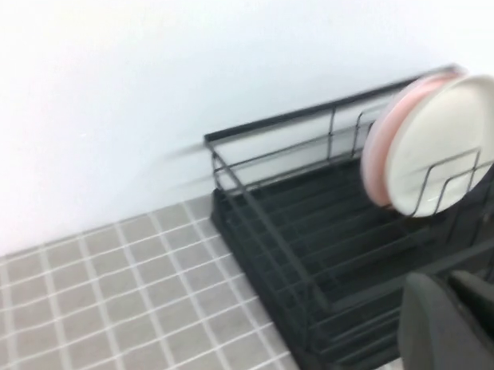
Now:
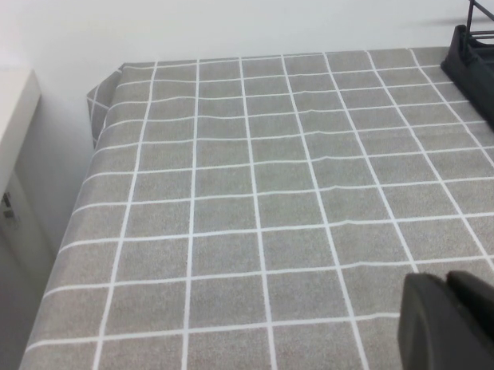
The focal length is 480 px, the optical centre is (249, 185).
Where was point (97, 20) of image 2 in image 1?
out of view
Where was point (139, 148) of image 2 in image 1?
out of view
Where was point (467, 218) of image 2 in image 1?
out of view
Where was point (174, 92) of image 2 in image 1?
out of view
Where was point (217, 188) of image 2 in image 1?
out of view
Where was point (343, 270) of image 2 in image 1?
out of view
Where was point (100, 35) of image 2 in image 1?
out of view
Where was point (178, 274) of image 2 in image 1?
out of view
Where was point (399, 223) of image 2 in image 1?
out of view
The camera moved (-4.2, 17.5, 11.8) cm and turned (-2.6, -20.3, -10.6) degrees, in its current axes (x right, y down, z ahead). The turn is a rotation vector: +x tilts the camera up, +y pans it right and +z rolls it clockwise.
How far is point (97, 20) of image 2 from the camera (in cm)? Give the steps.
Match in image 1: out of view, so can't triangulate
Depth by eye: about 55.1 cm
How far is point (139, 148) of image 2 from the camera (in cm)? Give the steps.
Match in image 1: out of view, so can't triangulate
Depth by eye: about 44.1 cm
